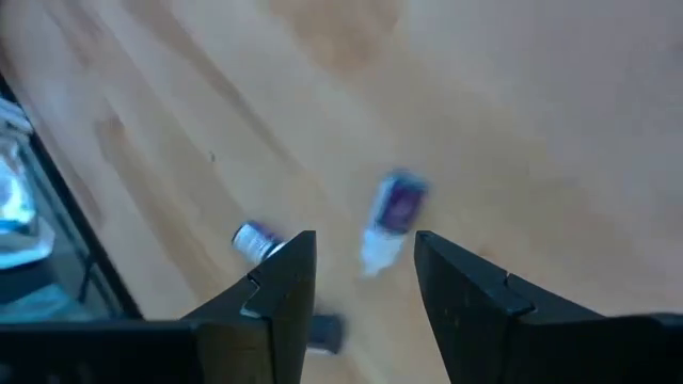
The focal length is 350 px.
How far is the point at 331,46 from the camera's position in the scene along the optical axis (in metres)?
0.167

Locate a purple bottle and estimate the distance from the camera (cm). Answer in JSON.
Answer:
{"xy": [394, 217], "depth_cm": 15.6}

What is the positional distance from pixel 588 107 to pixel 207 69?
0.635ft

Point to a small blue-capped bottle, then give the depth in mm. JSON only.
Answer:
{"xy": [253, 240], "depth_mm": 184}

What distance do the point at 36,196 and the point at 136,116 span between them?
0.578ft

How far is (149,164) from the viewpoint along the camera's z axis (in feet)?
0.800

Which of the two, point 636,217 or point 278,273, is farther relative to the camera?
point 636,217

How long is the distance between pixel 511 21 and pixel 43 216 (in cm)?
40.7

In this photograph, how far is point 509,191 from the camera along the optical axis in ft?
0.452

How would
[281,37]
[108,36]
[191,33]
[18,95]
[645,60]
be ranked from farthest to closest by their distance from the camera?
[18,95], [108,36], [191,33], [281,37], [645,60]

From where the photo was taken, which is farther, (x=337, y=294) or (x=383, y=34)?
(x=337, y=294)

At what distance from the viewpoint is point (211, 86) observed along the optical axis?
0.207 meters

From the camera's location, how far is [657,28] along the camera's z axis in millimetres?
112

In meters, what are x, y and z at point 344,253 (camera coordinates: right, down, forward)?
(0.002, 0.032, 0.177)

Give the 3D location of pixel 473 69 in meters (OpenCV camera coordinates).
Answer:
(0.053, -0.049, 0.139)

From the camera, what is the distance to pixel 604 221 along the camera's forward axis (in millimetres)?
124

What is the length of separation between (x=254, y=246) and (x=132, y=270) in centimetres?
14.8

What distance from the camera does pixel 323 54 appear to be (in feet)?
0.557

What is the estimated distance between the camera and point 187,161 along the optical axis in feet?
0.738
